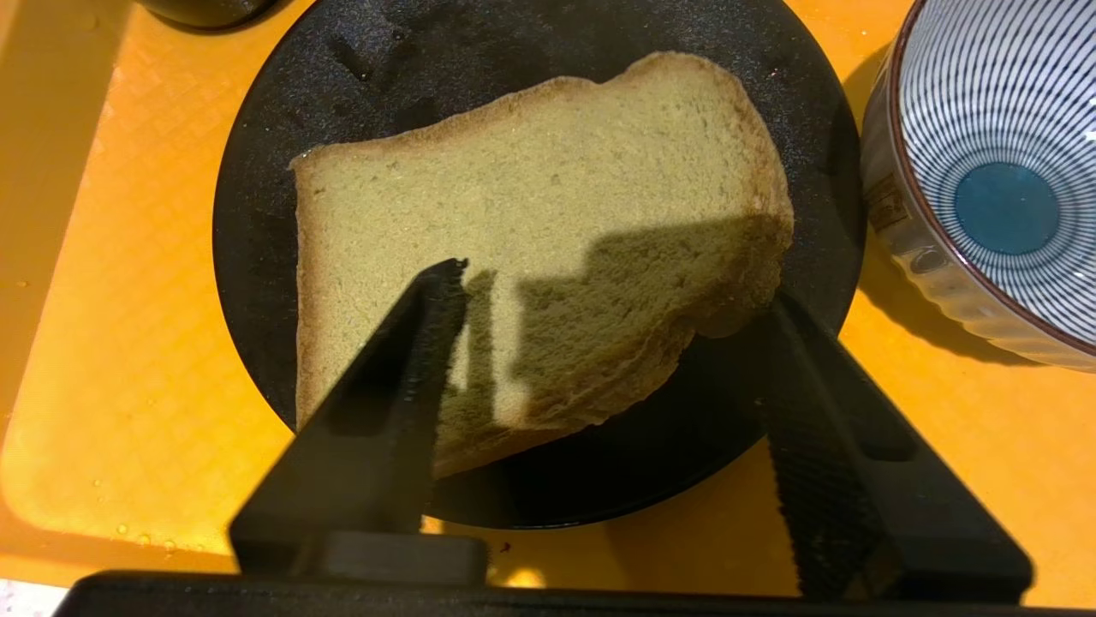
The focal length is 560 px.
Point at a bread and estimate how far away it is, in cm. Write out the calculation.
Location: (603, 189)
Edges: (298, 336), (787, 192)
Apparent size = sqrt((787 - 298)**2 + (336 - 192)**2) = 510 px
Actual size ~ 12.0 cm
Depth = focal length * actual size / apparent size = 560 * 12.0 / 510 = 13.2 cm
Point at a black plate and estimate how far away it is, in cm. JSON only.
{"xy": [382, 65], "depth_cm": 18.2}
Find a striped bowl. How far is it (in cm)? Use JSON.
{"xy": [979, 121], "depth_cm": 16.6}
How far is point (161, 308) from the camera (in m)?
0.19
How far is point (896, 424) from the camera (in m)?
0.08
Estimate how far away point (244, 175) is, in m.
0.17
